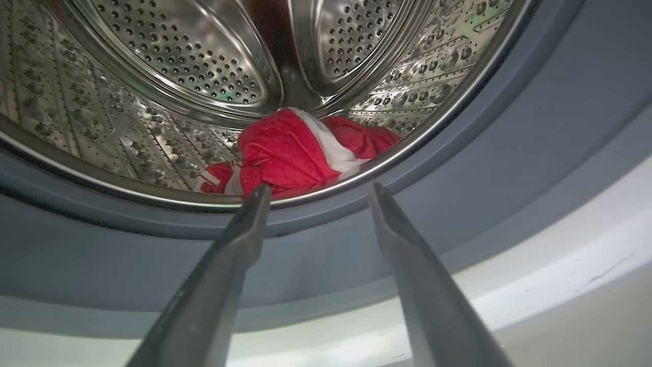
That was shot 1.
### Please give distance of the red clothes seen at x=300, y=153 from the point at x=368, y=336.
approx. 7 inches

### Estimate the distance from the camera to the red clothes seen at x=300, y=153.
approx. 10 inches

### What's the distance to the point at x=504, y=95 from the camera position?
approx. 6 inches

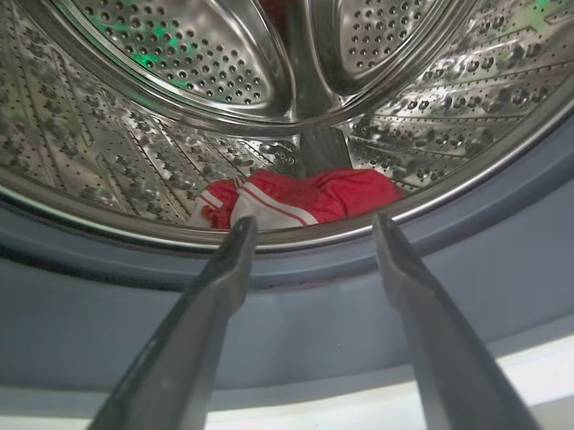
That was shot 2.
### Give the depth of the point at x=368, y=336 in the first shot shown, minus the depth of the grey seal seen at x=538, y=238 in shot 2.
3 inches

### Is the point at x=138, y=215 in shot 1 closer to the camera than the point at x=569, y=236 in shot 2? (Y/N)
N

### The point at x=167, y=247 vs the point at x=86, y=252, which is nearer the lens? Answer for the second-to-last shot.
the point at x=86, y=252

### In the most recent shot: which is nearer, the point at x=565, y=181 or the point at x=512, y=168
the point at x=565, y=181

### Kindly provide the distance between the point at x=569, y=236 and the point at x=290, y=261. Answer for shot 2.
approx. 6 inches

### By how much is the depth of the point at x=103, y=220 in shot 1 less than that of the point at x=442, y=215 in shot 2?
1 inch

